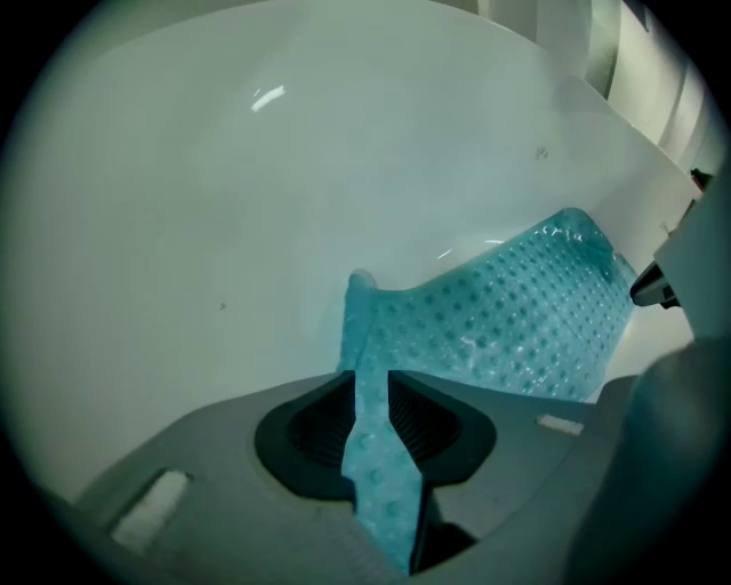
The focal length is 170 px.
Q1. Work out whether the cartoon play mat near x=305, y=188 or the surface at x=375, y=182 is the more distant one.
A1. Not in frame.

Q2. The surface at x=271, y=205 and the surface at x=274, y=399: which one is nearer to the camera?
A2. surface at x=274, y=399

Q3. What depth would a depth sensor at the camera report for the mat near x=514, y=320? Answer in millimeters. Number only.
A3. 283

Q4. Camera distance of the surface at x=296, y=250? Answer in millimeters. Number only.
A4. 193

